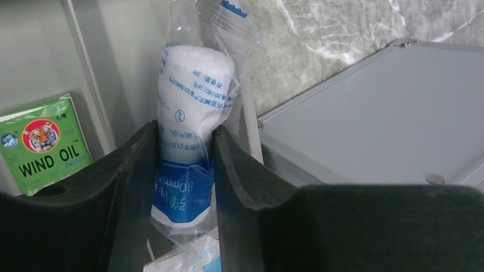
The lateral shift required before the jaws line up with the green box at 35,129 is 6 centimeters left.
